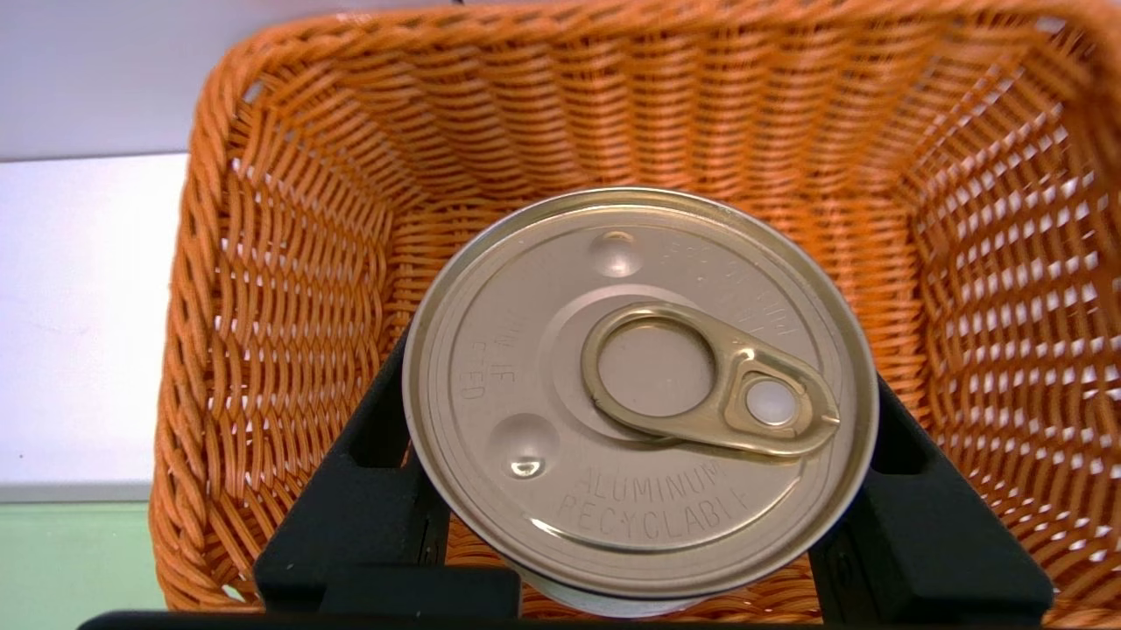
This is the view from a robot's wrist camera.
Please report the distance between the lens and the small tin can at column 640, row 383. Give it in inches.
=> 3.2 in
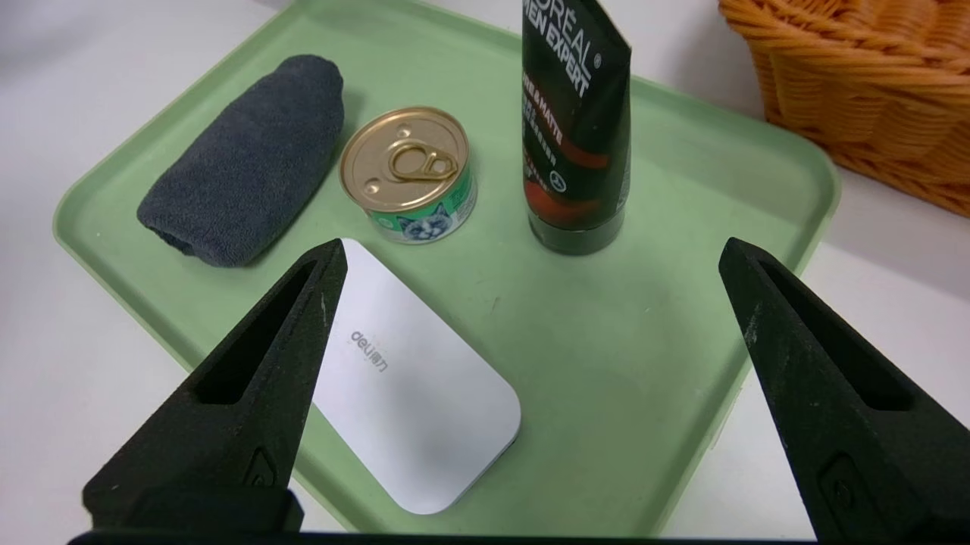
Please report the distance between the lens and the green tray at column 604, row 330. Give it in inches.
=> 8.8 in
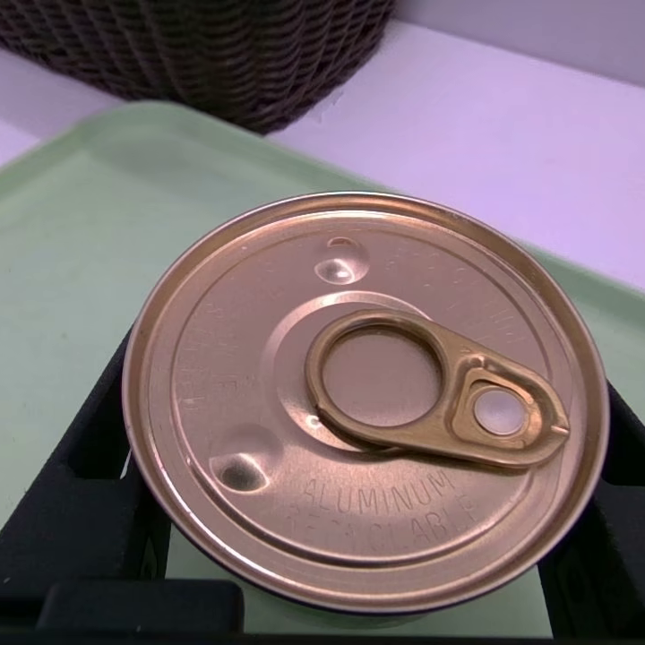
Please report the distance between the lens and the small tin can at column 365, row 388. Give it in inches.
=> 3.2 in
